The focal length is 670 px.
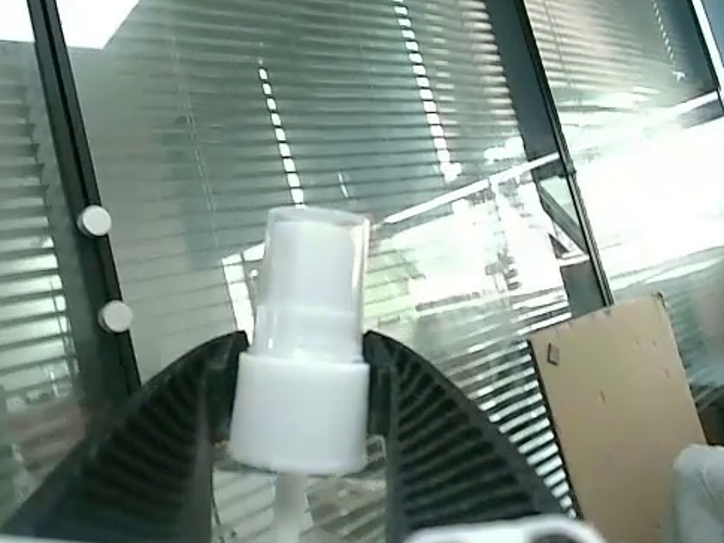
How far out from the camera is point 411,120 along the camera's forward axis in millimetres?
979

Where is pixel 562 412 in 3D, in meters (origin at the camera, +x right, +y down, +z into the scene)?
(0.258, 0.182, 0.888)

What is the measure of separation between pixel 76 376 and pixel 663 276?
114.9 cm

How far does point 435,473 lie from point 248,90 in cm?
76.8

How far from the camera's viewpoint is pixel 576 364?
0.940m

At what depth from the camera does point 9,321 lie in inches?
23.32

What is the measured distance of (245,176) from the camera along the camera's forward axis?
0.777m

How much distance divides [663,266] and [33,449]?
120.2cm

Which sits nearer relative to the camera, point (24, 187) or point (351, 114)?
point (24, 187)

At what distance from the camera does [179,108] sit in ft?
2.431

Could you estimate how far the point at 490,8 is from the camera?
1.179 metres

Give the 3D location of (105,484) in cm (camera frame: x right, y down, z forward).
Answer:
(-3.3, 2.7, 8.7)

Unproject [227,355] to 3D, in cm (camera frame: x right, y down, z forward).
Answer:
(-2.4, 1.5, 12.0)

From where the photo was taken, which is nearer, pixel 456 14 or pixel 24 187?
pixel 24 187

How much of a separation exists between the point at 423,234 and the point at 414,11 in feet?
1.186

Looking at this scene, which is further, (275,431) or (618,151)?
(618,151)

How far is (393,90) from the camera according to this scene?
3.178ft

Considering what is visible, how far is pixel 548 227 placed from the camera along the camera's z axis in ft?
3.765

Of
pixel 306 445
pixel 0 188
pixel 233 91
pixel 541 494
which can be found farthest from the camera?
pixel 233 91

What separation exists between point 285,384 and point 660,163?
4.949 feet

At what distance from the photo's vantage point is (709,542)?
526 millimetres

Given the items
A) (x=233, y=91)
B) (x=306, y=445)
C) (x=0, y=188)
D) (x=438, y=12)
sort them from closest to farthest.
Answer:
(x=306, y=445), (x=0, y=188), (x=233, y=91), (x=438, y=12)

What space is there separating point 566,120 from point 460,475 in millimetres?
1264
